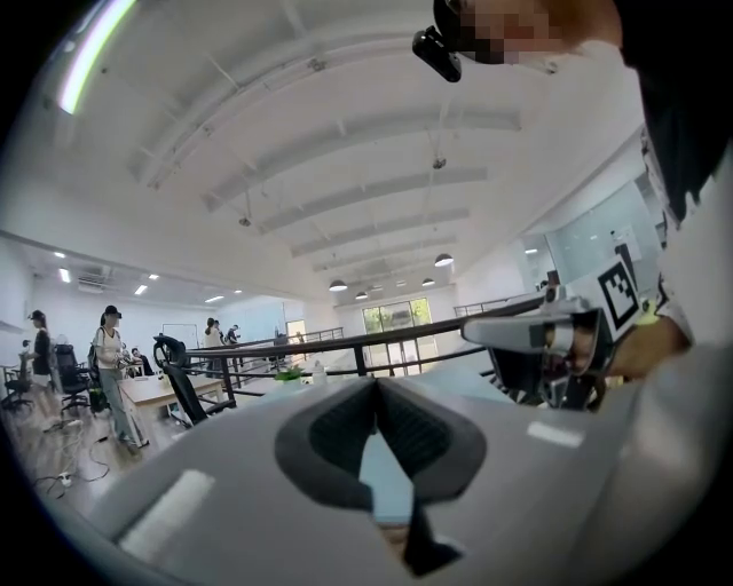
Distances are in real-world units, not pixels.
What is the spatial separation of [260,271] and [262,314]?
2816mm

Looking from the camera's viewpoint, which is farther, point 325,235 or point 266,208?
point 325,235

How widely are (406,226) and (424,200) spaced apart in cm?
98.8

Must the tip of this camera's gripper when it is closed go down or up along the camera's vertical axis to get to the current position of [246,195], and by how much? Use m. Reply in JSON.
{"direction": "up", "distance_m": 1.846}

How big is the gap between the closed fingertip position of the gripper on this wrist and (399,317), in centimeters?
731.5

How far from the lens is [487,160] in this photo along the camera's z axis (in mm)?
2768

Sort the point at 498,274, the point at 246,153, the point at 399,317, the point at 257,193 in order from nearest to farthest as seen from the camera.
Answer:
the point at 246,153 → the point at 257,193 → the point at 498,274 → the point at 399,317

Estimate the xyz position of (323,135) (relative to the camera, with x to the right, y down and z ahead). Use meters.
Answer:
(-0.729, -2.326, 1.965)

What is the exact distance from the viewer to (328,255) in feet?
20.02

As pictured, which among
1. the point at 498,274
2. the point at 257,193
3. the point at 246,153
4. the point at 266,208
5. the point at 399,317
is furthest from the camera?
the point at 399,317

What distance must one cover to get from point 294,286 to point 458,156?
5.62 metres

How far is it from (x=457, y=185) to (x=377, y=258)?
357.8cm

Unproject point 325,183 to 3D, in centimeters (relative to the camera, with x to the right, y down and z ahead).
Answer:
(-94.8, -221.0, 306.6)

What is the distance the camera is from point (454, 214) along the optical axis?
184.76 inches

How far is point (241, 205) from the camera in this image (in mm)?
2794

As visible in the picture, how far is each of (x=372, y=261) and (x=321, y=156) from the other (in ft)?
15.54

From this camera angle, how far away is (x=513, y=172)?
2504 millimetres

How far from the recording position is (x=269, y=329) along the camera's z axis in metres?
5.83

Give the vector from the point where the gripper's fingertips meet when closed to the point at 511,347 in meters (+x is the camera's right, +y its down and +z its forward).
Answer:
(0.105, -0.009, 0.007)

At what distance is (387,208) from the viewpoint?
4256 millimetres

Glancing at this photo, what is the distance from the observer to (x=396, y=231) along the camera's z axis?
516.9 centimetres

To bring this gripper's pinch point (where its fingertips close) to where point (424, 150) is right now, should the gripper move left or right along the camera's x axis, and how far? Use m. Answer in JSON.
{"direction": "right", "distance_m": 0.923}

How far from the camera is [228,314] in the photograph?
238.83 inches

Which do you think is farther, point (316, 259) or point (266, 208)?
point (316, 259)

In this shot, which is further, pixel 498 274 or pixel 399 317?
pixel 399 317

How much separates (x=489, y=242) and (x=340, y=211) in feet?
13.78

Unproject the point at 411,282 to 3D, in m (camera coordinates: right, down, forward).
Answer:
(1.684, -0.506, 7.450)
